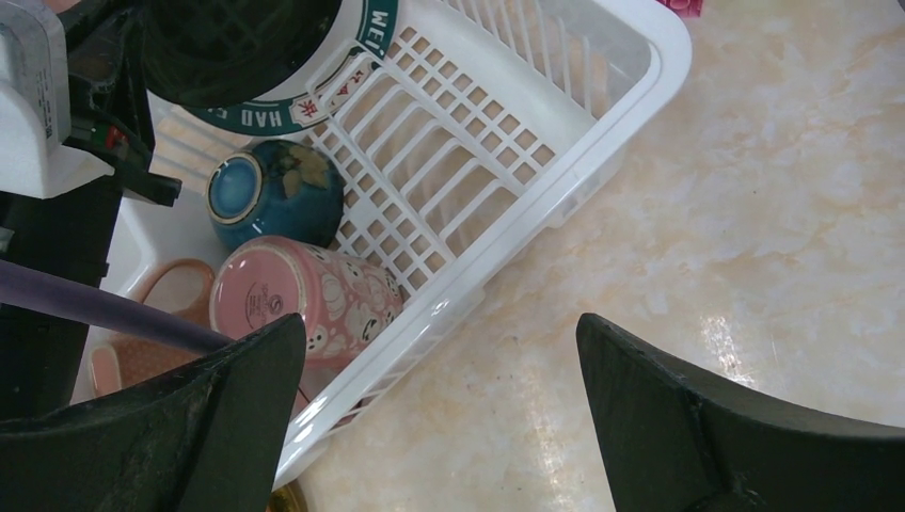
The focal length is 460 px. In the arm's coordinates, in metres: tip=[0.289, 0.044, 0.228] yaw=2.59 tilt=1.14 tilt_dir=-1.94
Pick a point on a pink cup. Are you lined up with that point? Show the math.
Pink cup: at (311, 300)
Spot straight below the gripper: (549, 350)
Error right in the image: about -0.118 m
Error up in the image: about 0.025 m
Image right, in the arm's axes = (cos(yaw), sin(yaw)) = (cos(2.59), sin(2.59)) = (-0.852, 0.524)
Image up, in the arm's axes = (-sin(yaw), cos(yaw)) = (-0.524, -0.852)
Move = error right * image right + error up * image up = -0.118 * (-0.852, 0.524) + 0.025 * (-0.524, -0.852) = (0.087, -0.083) m
Target = tip + move = (0.289, 0.044) + (0.087, -0.083) = (0.376, -0.039) m
Distance to move = sqrt(0.087^2 + (-0.083)^2) = 0.120 m
Lined up (within 0.02 m)? 0.120 >= 0.02, so no
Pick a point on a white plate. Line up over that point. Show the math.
White plate: at (292, 105)
Spot straight below the gripper: (549, 350)
Error right in the image: about -0.204 m
Error up in the image: about 0.211 m
Image right, in the arm's axes = (cos(yaw), sin(yaw)) = (cos(2.59), sin(2.59)) = (-0.852, 0.524)
Image up, in the arm's axes = (-sin(yaw), cos(yaw)) = (-0.524, -0.852)
Move = error right * image right + error up * image up = -0.204 * (-0.852, 0.524) + 0.211 * (-0.524, -0.852) = (0.063, -0.287) m
Target = tip + move = (0.289, 0.044) + (0.063, -0.287) = (0.352, -0.243) m
Distance to move = sqrt(0.063^2 + (-0.287)^2) = 0.294 m
Lined up already (within 0.02 m)? 0.294 >= 0.02, so no
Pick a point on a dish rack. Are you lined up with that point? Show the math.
Dish rack: at (666, 36)
Spot straight below the gripper: (549, 350)
Error right in the image: about 0.084 m
Error up in the image: about 0.134 m
Image right, in the arm's axes = (cos(yaw), sin(yaw)) = (cos(2.59), sin(2.59)) = (-0.852, 0.524)
Image up, in the arm's axes = (-sin(yaw), cos(yaw)) = (-0.524, -0.852)
Move = error right * image right + error up * image up = 0.084 * (-0.852, 0.524) + 0.134 * (-0.524, -0.852) = (-0.142, -0.070) m
Target = tip + move = (0.289, 0.044) + (-0.142, -0.070) = (0.147, -0.026) m
Distance to move = sqrt((-0.142)^2 + (-0.070)^2) = 0.158 m
Lined up (within 0.02 m)? 0.158 >= 0.02, so no
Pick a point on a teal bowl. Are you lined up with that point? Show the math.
Teal bowl: at (283, 192)
Spot straight below the gripper: (549, 350)
Error right in the image: about -0.193 m
Error up in the image: about 0.123 m
Image right, in the arm's axes = (cos(yaw), sin(yaw)) = (cos(2.59), sin(2.59)) = (-0.852, 0.524)
Image up, in the arm's axes = (-sin(yaw), cos(yaw)) = (-0.524, -0.852)
Move = error right * image right + error up * image up = -0.193 * (-0.852, 0.524) + 0.123 * (-0.524, -0.852) = (0.100, -0.206) m
Target = tip + move = (0.289, 0.044) + (0.100, -0.206) = (0.389, -0.162) m
Distance to move = sqrt(0.100^2 + (-0.206)^2) = 0.229 m
Lined up (within 0.02 m)? 0.229 >= 0.02, so no
